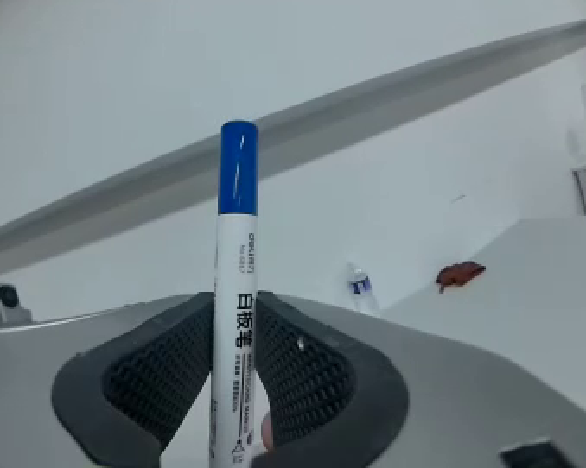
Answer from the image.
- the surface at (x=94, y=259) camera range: 67.0 centimeters
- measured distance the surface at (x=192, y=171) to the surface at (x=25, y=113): 59.9 centimeters
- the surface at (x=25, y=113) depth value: 47.6 centimeters
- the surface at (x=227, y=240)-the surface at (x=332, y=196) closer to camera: the surface at (x=227, y=240)
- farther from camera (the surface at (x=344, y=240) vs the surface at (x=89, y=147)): the surface at (x=344, y=240)
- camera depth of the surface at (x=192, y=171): 69.8 centimeters
